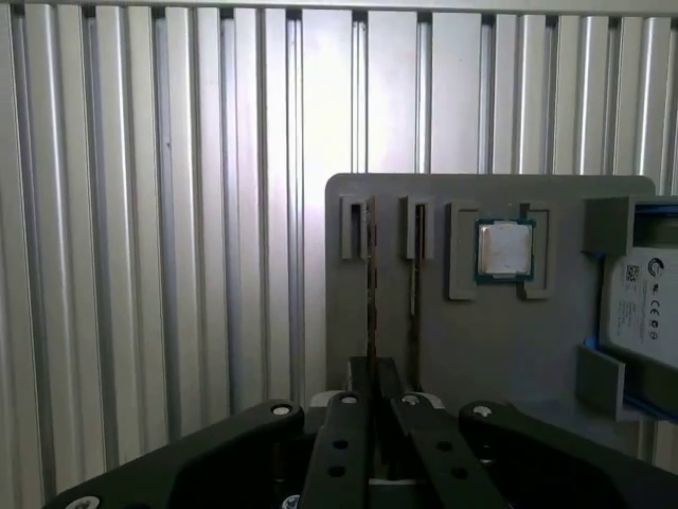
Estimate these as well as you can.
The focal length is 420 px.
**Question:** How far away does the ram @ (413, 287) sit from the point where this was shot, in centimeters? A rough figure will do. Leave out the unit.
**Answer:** 25

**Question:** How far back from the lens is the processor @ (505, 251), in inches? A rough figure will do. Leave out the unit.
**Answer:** 10

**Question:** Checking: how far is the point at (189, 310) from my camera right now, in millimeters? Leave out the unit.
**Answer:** 258

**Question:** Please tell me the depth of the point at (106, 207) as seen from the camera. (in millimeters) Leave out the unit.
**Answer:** 250

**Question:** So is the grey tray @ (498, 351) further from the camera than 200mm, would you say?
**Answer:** Yes

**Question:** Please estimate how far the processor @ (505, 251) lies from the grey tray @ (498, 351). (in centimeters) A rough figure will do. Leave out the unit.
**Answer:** 6

